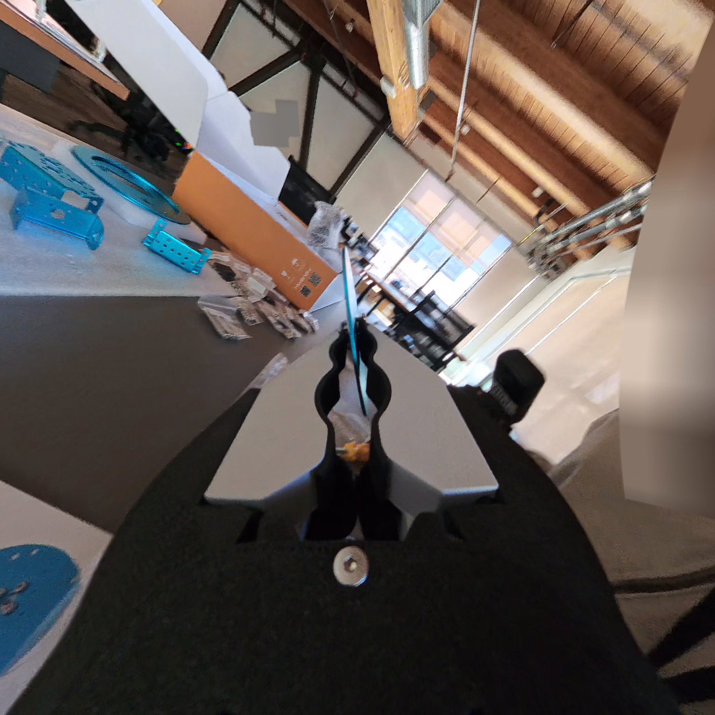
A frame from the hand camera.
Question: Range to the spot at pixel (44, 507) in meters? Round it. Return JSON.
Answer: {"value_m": 0.12}

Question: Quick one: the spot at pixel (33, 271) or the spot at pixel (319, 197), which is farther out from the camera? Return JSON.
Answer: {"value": "spot at pixel (319, 197)"}

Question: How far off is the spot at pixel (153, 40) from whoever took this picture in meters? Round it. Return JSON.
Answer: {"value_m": 0.43}

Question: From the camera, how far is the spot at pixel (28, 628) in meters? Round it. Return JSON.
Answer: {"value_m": 0.09}

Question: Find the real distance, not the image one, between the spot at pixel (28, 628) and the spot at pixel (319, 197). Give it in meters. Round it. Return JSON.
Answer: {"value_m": 2.47}

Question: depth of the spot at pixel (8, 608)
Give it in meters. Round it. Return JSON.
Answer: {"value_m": 0.09}

